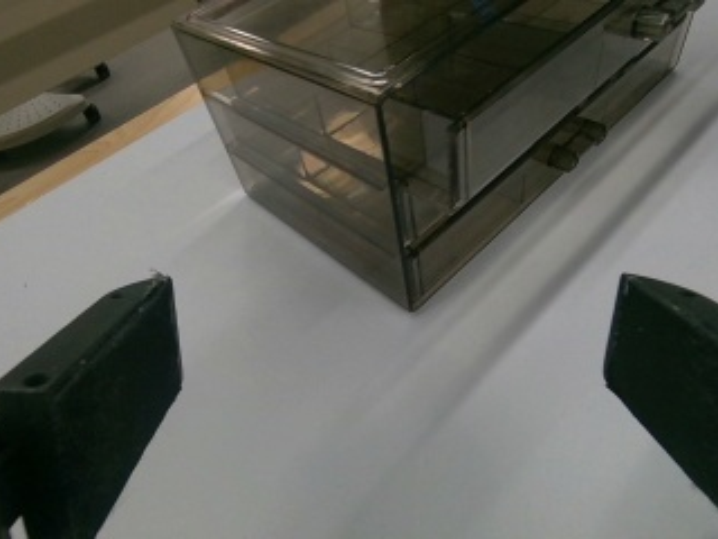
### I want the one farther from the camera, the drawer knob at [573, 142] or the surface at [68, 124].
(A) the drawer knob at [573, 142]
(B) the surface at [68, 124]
(B)

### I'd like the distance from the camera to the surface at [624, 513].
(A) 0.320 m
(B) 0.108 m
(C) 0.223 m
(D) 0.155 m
(D)

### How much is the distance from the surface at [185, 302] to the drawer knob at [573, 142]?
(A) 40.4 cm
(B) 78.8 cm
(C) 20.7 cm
(C)

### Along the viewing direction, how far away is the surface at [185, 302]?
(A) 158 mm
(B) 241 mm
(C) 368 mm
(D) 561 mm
(B)

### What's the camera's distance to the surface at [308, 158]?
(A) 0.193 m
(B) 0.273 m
(A)

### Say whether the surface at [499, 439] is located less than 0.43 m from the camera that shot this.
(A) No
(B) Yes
(B)

